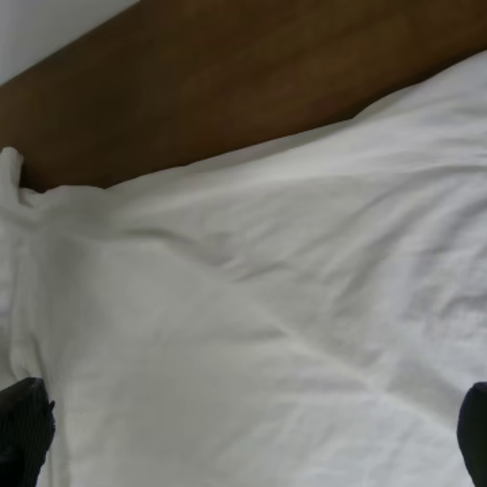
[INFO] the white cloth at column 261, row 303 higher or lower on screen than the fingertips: Higher.
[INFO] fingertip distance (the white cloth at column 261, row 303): 240 millimeters.
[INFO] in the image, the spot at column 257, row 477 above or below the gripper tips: Below.
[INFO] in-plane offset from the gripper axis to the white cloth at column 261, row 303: Right: 3 millimeters, down: 111 millimeters.
